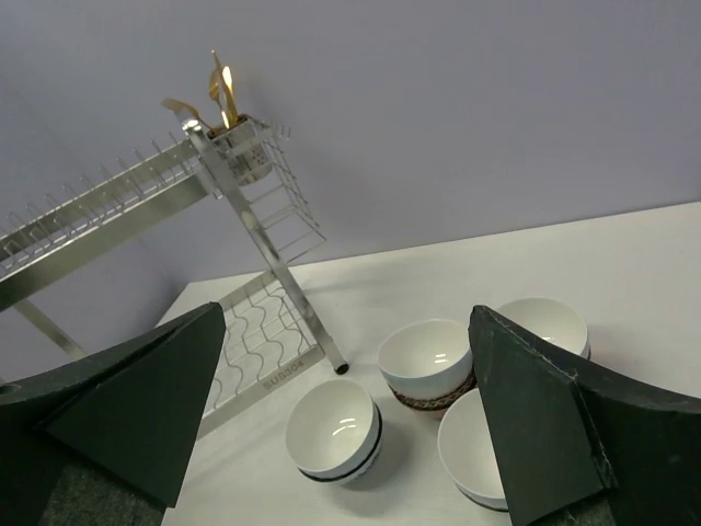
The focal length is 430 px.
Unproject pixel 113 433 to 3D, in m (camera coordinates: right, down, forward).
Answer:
(-0.049, 0.034, 0.085)

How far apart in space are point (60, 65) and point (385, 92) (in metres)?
0.64

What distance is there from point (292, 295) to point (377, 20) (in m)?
0.42

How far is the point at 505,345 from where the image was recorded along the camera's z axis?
111mm

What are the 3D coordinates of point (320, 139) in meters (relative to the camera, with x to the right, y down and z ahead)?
(-0.071, -0.222, 0.787)

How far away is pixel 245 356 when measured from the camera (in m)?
0.81

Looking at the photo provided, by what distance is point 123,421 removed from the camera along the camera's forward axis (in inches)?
3.48

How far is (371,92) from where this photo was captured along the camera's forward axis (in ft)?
2.32

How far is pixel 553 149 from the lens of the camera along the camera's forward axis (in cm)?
69.0

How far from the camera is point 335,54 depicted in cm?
68.4

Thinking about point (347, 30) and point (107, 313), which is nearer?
point (347, 30)

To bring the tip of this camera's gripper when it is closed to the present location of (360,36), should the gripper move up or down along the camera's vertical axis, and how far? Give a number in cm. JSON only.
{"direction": "up", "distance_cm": 36.3}

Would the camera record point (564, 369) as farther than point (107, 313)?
No

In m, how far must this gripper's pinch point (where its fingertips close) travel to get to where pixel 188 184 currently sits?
0.42

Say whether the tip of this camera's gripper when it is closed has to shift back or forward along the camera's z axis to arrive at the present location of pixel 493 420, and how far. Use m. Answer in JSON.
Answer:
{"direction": "back", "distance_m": 0.028}

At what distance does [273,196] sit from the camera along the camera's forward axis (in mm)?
900

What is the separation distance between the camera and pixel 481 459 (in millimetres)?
436

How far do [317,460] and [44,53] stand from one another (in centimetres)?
89.4

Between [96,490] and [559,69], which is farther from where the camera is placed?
[559,69]

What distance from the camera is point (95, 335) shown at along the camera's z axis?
0.94 meters

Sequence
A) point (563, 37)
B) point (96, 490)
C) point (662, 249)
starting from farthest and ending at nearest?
1. point (662, 249)
2. point (563, 37)
3. point (96, 490)

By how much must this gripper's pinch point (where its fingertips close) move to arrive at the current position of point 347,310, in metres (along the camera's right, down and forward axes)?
(-0.016, 0.073, 0.651)

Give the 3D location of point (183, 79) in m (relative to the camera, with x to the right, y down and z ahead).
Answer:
(-0.320, -0.331, 0.777)

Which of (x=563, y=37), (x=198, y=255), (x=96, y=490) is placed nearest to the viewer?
(x=96, y=490)

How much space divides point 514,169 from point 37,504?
2.478 feet

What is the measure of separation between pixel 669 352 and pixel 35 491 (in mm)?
613

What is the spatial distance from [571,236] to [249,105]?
61.1 cm
